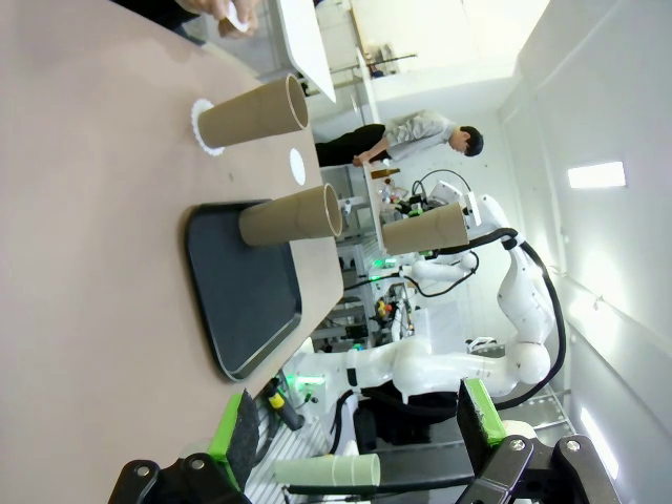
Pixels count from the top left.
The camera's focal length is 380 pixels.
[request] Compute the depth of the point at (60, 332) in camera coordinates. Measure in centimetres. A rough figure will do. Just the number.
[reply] 27
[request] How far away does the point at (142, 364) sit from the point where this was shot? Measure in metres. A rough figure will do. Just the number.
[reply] 0.37
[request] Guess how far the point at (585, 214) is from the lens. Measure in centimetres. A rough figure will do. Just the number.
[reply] 305
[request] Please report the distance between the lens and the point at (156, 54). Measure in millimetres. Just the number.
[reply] 452
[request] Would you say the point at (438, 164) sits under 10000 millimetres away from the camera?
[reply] Yes.
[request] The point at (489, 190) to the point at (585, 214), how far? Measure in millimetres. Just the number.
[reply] 2084
